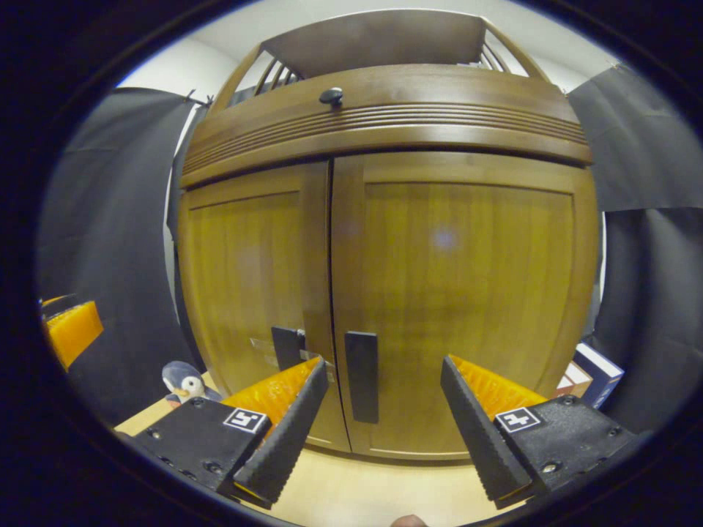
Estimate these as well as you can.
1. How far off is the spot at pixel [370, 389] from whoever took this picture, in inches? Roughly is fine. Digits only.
9
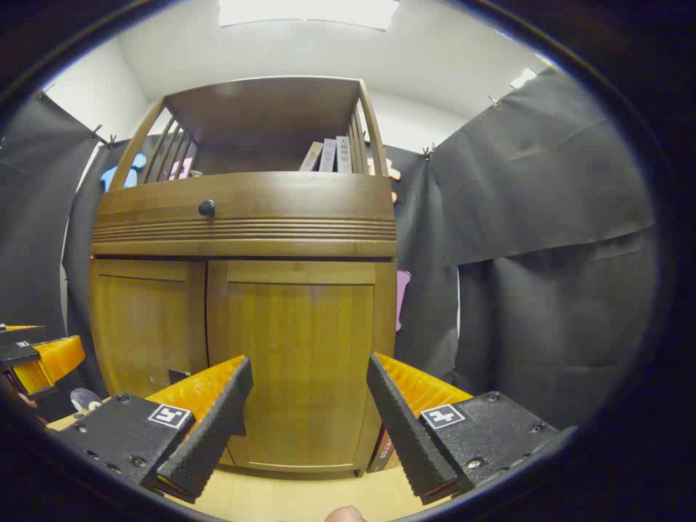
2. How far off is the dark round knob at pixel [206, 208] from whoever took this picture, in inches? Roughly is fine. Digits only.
12
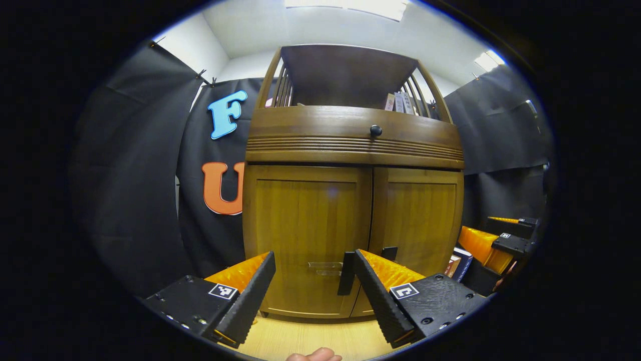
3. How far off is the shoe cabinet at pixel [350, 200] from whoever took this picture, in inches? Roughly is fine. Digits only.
12
